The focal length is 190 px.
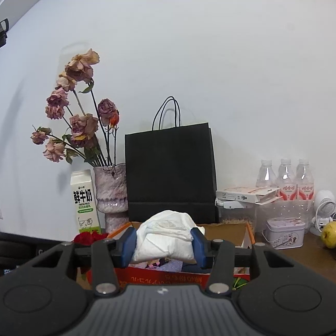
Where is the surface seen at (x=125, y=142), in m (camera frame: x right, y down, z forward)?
(-0.122, -0.074, 0.546)

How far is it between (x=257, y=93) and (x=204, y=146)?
0.868ft

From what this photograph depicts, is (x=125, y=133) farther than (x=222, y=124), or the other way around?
(x=125, y=133)

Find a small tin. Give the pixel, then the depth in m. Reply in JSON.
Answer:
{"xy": [284, 231], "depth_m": 0.388}

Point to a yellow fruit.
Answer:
[332,230]

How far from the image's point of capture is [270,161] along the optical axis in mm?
486

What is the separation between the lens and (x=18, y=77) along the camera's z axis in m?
0.904

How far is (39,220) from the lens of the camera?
873 millimetres

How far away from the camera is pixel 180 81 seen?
0.588 metres

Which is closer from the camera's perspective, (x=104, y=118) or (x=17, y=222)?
(x=104, y=118)

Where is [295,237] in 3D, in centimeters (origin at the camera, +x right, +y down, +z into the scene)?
(32.3, 16.5, 38.1)

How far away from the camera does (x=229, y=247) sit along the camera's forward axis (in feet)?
0.284

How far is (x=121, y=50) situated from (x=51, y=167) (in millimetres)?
616

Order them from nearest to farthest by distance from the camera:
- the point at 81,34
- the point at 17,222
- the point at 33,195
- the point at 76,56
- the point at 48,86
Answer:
the point at 76,56
the point at 81,34
the point at 48,86
the point at 33,195
the point at 17,222

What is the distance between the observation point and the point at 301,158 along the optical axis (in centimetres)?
48.2

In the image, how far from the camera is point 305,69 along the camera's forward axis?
448mm

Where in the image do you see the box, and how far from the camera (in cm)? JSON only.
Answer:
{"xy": [163, 278], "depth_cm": 26.2}

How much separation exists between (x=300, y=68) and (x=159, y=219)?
661 mm

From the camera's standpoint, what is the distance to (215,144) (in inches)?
22.36

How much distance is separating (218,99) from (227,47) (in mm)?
202
